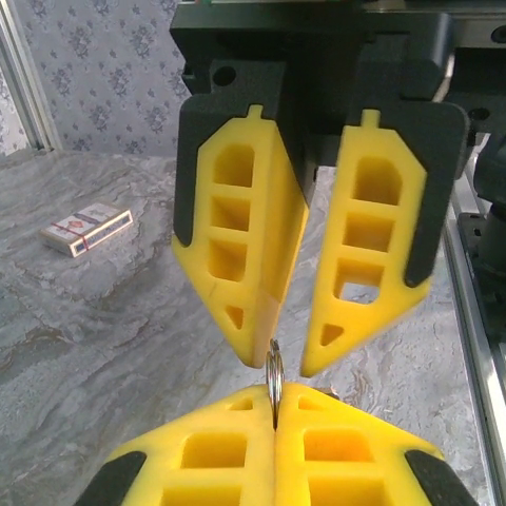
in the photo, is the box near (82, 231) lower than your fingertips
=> no
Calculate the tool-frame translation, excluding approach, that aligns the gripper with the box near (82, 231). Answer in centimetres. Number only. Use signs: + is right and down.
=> -21, 11
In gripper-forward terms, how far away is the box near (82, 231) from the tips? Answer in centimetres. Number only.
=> 36
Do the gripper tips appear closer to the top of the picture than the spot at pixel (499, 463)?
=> yes
